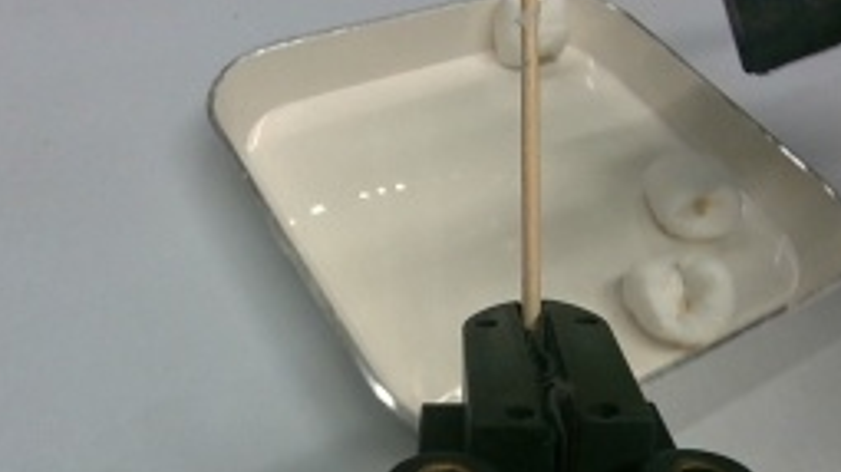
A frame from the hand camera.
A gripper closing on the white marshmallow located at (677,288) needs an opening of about 3 centimetres.
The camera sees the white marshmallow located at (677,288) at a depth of 18 centimetres.
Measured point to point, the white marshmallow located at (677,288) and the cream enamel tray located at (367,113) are 12 centimetres apart.
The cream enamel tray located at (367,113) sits 23 centimetres from the camera.
